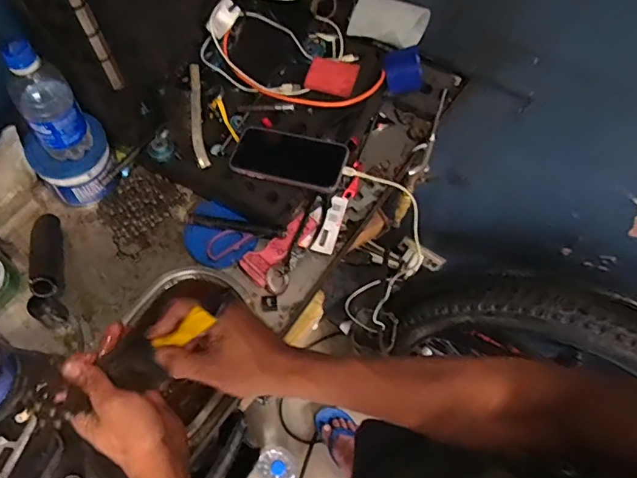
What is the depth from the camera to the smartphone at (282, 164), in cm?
65.3
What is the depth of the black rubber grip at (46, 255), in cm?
61.6
